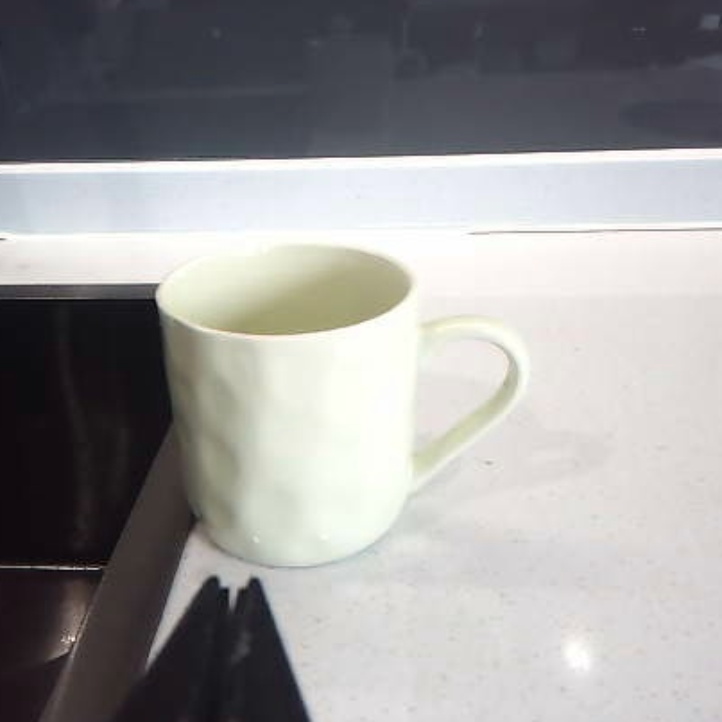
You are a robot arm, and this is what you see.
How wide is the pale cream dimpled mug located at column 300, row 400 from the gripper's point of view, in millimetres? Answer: It measures about 124 mm.
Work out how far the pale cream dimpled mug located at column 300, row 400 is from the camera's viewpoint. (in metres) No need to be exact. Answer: 0.26 m, roughly.
